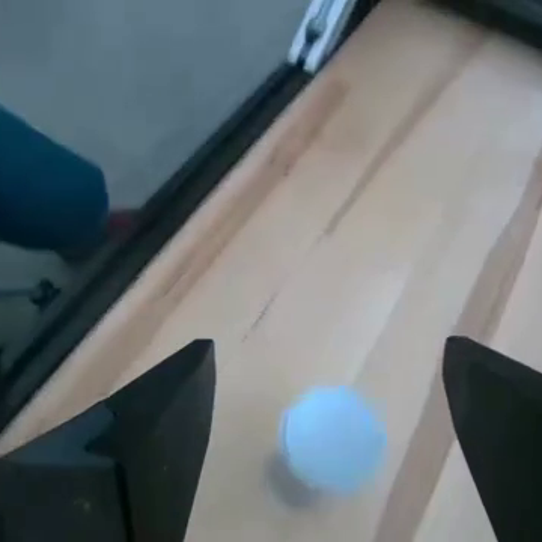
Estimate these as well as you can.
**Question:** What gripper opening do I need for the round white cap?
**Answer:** 0.026 meters

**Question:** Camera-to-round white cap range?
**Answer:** 0.121 meters

